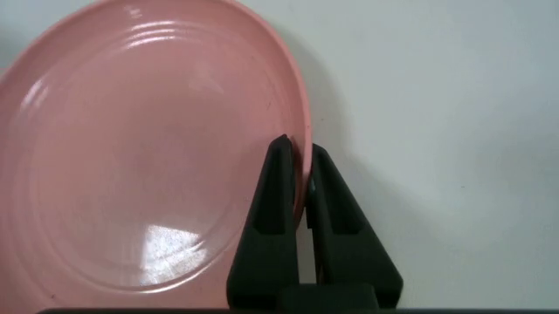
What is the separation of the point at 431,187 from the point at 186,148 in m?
0.120

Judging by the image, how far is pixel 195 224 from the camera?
14.1 centimetres

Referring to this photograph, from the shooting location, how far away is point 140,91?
16.3 cm

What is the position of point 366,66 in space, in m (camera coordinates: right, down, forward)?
(0.044, -0.044, 0.138)

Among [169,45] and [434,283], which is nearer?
[434,283]

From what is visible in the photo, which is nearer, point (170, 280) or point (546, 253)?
point (546, 253)

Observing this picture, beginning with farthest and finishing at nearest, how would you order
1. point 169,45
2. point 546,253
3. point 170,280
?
point 169,45
point 170,280
point 546,253

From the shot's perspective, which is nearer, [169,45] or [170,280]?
[170,280]

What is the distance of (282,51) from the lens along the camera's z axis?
5.15 inches

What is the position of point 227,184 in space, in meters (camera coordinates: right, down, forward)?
(-0.025, 0.014, 0.144)

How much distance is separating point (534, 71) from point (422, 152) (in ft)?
0.206

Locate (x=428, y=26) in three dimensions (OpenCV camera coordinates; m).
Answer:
(0.074, -0.064, 0.138)

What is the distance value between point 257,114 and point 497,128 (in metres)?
0.108

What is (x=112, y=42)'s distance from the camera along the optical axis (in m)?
0.169

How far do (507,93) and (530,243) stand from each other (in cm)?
6.4

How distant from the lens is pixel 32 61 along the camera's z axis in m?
0.160

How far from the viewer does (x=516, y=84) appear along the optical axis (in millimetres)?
125

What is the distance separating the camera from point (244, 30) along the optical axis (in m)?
0.148

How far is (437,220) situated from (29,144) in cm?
21.3

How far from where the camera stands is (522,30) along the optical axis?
0.131 metres

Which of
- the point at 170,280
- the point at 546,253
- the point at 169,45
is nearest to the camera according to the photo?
the point at 546,253

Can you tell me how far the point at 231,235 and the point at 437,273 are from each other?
0.088m

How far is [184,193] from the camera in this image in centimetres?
14.6
